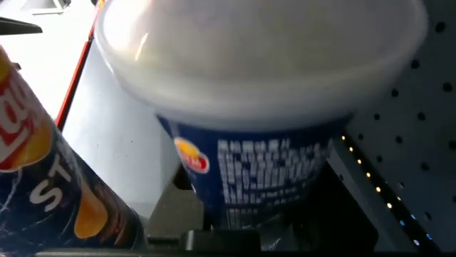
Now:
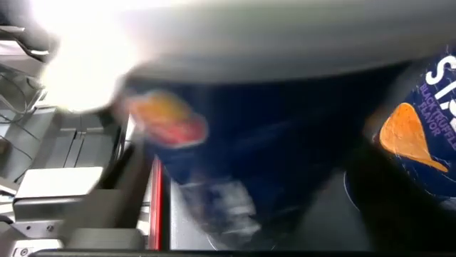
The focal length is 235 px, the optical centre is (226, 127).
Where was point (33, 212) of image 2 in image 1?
out of view
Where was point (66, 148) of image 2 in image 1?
out of view
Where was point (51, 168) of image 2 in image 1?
out of view
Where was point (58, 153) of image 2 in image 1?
out of view
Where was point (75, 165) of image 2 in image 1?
out of view
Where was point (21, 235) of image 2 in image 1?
out of view
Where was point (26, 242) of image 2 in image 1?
out of view
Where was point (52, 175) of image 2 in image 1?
out of view
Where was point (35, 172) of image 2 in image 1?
out of view
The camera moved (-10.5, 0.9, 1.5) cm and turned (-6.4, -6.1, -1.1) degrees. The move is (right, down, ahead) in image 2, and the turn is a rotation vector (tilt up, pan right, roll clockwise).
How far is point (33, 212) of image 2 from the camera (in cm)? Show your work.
In image 1: out of view, so can't triangulate
Depth ~ 38.3 cm
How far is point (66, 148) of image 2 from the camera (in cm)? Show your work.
In image 1: out of view, so can't triangulate
Depth ~ 43.2 cm
